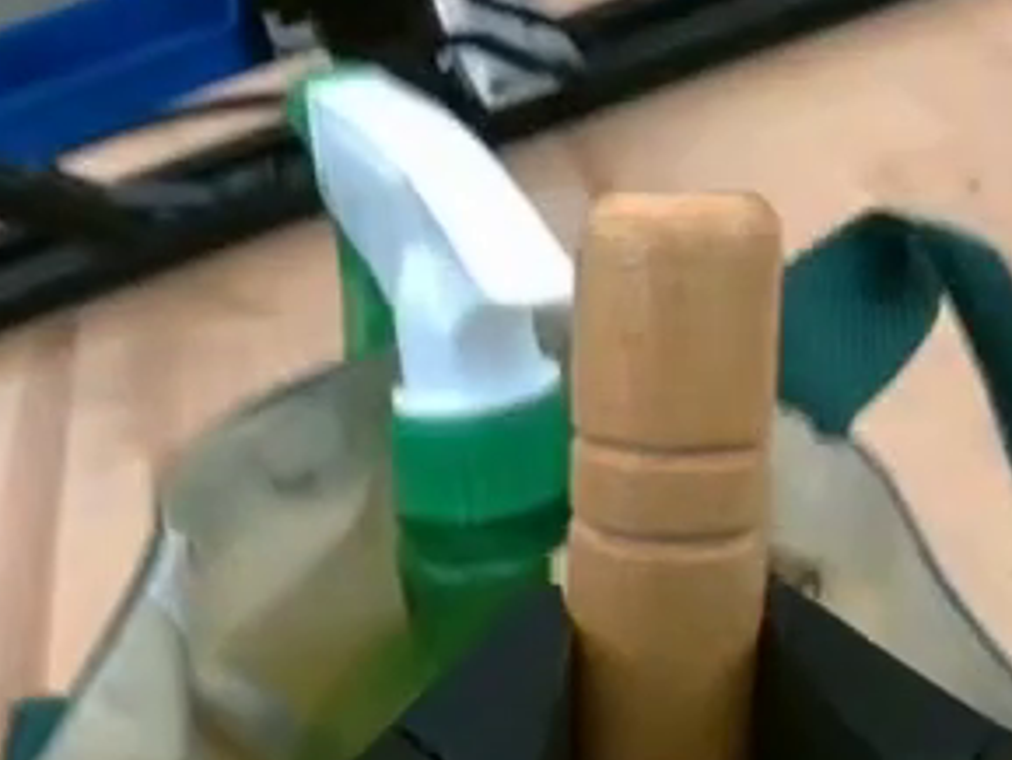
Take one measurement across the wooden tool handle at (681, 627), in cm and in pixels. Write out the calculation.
Real size ≈ 1.5 cm
Opposite edges: (577, 623), (759, 631)
Apparent size = sqrt((759 - 577)^2 + (631 - 623)^2) = 182 px
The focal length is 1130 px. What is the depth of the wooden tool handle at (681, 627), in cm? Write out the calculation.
Distance from the camera = focal length * real size / apparent size = 1130 * 1.5 / 182 = 9.3 cm
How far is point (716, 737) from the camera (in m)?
0.092
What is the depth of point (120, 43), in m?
2.145
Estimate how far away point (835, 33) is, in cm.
52.2
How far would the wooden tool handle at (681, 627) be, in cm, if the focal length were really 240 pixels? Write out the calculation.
Distance from the camera = focal length * real size / apparent size = 240 * 1.5 / 182 = 2.0 cm
